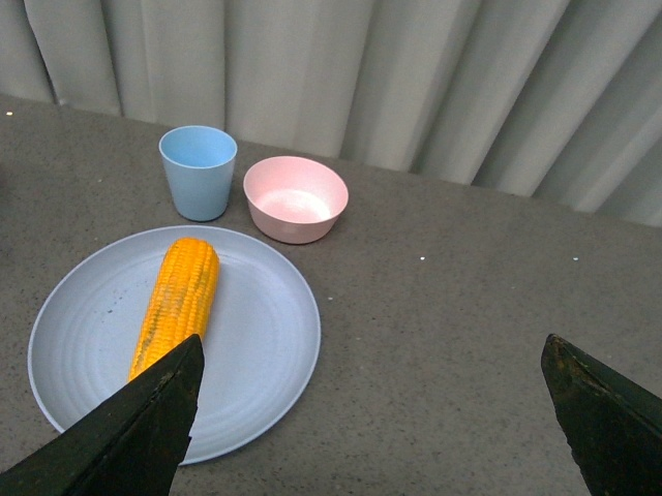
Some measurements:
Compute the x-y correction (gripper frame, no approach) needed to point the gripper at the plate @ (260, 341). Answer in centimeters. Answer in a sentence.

The gripper should go 7.2 cm to the left and 18.3 cm down.

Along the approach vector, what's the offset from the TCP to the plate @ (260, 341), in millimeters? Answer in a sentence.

Projected onto the approach axis, the distance from the fingertips to the plate @ (260, 341) comes to 203 mm.

